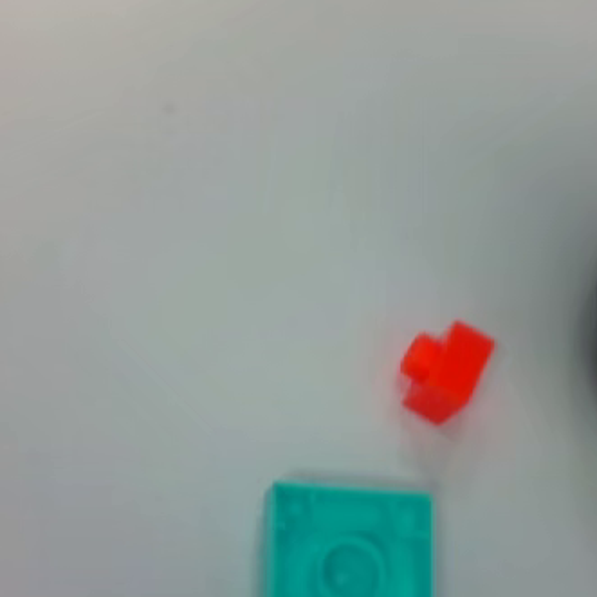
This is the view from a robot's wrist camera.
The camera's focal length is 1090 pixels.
(1) Is the small red block at (444, 368) more than 30 millimeters in width? Reply YES or NO.
Solution: NO.
(2) how far away is the teal block at (349, 572) from the small red block at (444, 368)
Solution: 45 millimeters.
